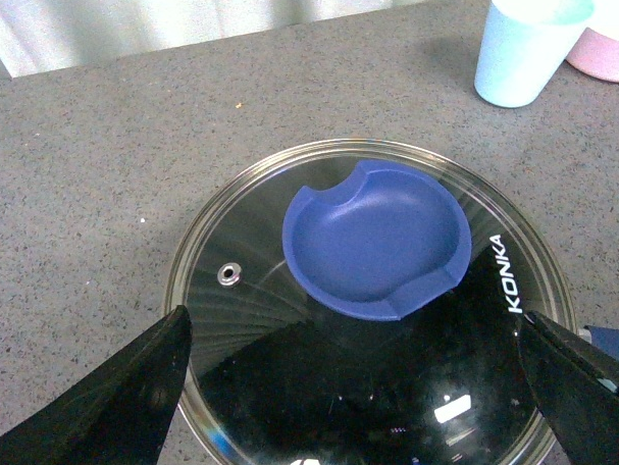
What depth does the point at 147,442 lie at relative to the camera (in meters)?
0.08

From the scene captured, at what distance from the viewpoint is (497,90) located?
0.35 meters

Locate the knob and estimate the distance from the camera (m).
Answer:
(375,237), 0.136 m

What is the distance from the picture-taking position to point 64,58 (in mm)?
416

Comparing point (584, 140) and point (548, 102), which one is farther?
point (548, 102)

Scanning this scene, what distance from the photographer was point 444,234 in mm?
132

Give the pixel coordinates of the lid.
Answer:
[294,395]

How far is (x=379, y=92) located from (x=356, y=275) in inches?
11.58

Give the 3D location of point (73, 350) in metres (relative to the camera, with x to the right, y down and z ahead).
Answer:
(-0.142, 0.071, 0.243)

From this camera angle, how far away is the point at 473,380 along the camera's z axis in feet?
0.48

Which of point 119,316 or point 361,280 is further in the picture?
point 119,316

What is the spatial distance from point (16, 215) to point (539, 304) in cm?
34.8

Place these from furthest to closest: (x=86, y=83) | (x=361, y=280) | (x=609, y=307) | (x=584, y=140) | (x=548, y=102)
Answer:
1. (x=86, y=83)
2. (x=548, y=102)
3. (x=584, y=140)
4. (x=609, y=307)
5. (x=361, y=280)

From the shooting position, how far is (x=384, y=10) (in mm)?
471

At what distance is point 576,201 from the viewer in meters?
0.30

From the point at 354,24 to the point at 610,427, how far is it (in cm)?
46.5

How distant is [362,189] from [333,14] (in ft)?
1.28

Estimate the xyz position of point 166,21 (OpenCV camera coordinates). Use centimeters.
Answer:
(-14.5, -21.4, 41.4)

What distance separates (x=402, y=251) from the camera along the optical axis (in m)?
0.13
